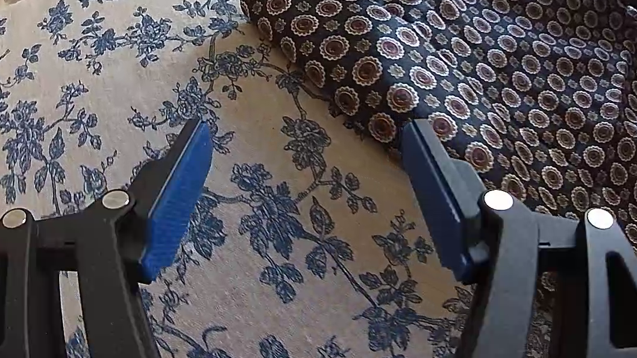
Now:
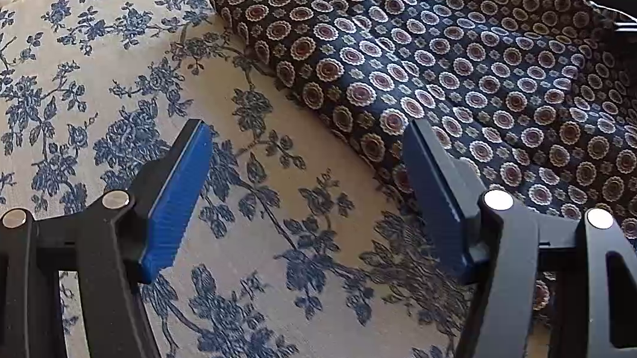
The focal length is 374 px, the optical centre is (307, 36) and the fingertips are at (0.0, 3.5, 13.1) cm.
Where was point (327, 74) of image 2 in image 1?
[400, 104]
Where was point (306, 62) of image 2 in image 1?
[373, 88]
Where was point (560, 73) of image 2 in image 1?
[610, 83]
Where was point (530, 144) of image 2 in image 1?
[592, 164]
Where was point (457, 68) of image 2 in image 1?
[516, 83]
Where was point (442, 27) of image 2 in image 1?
[495, 35]
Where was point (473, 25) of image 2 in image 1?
[523, 32]
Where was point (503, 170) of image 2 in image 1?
[574, 196]
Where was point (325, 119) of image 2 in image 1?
[394, 153]
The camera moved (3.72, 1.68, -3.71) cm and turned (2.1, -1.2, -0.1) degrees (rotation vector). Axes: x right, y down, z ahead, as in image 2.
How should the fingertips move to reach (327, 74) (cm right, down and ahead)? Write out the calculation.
Same point in image 1: (400, 104)
Lens distortion: small
Corrected for the turn = (400, 104) rotated by (-2.1, 1.2, 0.1) degrees = (409, 119)
Shift in x = 409 - 327 = 82 px
Pixels from centre = 409 - 307 = 102 px
Depth = (focal length × move right - pixels from centre × move ahead) / shift = (374 × 3.72 - 102 × (-3.71)) / 82 = (1391.28 - (-378.42)) / 82 = 1769.7 / 82 = 21.6 cm
Right of the camera = (x - centre x) × depth / focal length = (327 - 307) × 21.6 / 374 = 1.2 cm
Down from the camera = (y - centre y) × depth / focal length = (74 - 36) × 21.6 / 374 = 2.2 cm
Offset = (right, down, depth) - fingertips = (1.2, 2.2, 21.6) - (0.0, 3.5, 13.1) = (1.2, -1.3, 8.5) cm
Would the fingertips close on that exact spot? no
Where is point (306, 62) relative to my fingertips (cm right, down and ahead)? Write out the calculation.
Same point in image 1: (373, 88)
Lens distortion: small
Corrected for the turn = (373, 88) rotated by (-2.1, 1.2, 0.1) degrees = (381, 102)
Shift in x = 381 - 306 = 75 px
Pixels from centre = 381 - 307 = 74 px
Depth = (focal length × move right - pixels from centre × move ahead) / shift = (374 × 3.72 - 74 × (-3.71)) / 75 = (1391.28 - (-274.54)) / 75 = 1665.82 / 75 = 22.2 cm
Right of the camera = (x - centre x) × depth / focal length = (306 - 307) × 22.2 / 374 = -0.1 cm
Down from the camera = (y - centre y) × depth / focal length = (62 - 36) × 22.2 / 374 = 1.5 cm
Offset = (right, down, depth) - fingertips = (-0.1, 1.5, 22.2) - (0.0, 3.5, 13.1) = (-0.1, -2.0, 9.1) cm
Would the fingertips close on that exact spot? no
